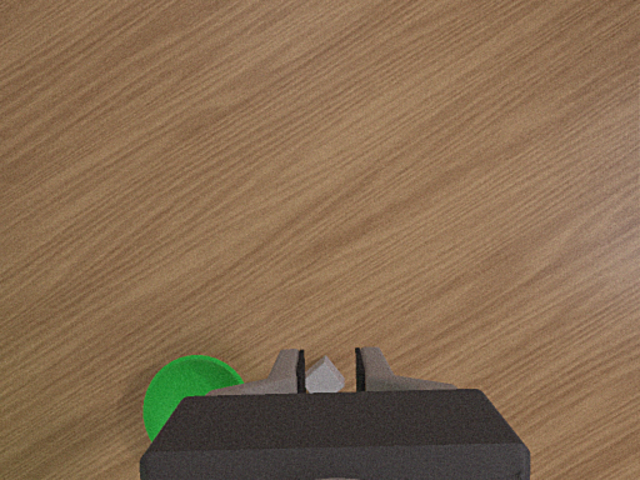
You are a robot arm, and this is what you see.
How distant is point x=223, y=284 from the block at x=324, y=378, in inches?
Estimated: 4.1 inches.
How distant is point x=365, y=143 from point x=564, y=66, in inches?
Estimated: 6.2 inches.
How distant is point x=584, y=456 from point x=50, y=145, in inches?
Estimated: 18.5 inches.
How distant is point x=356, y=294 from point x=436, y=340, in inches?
Estimated: 2.7 inches.
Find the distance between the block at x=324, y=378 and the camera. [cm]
Its depth is about 27.0 centimeters.
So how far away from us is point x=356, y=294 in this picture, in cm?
Around 29.2 centimeters.
